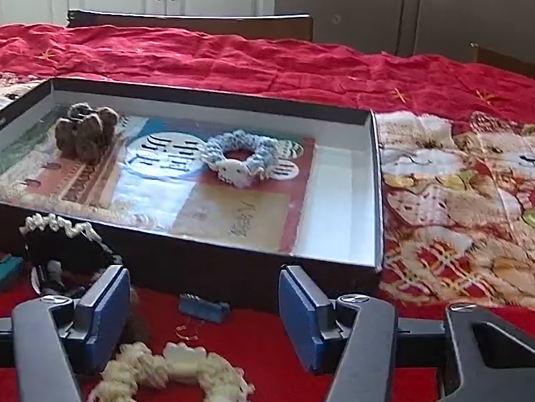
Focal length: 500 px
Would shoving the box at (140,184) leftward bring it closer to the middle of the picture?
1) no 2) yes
1
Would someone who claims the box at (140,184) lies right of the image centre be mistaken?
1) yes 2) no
1
